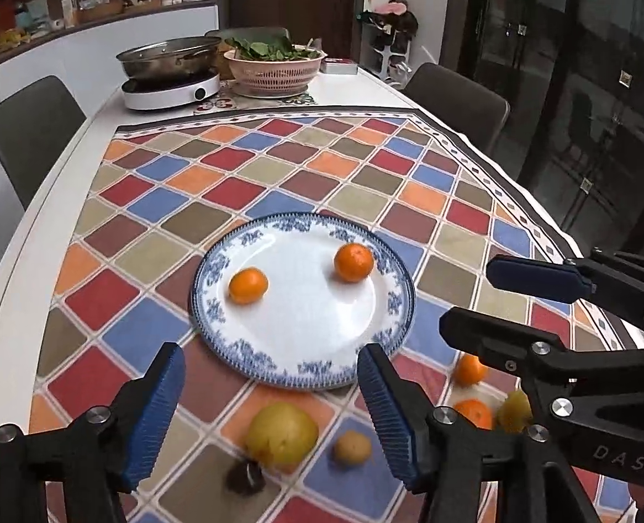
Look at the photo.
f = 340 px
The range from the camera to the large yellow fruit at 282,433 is nineteen centimetres.
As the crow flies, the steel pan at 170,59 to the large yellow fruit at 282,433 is seventy-two centimetres.
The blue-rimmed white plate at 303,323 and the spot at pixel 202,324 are nine centimetres apart.
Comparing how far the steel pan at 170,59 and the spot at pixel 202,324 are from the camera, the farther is the steel pan at 170,59.
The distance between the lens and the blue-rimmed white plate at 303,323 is thirty centimetres.
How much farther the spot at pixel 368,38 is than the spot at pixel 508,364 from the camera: one hundred eighty-two centimetres.
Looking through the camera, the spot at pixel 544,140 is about one hundred twenty-two centimetres away.
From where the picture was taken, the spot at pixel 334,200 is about forty-five centimetres away.
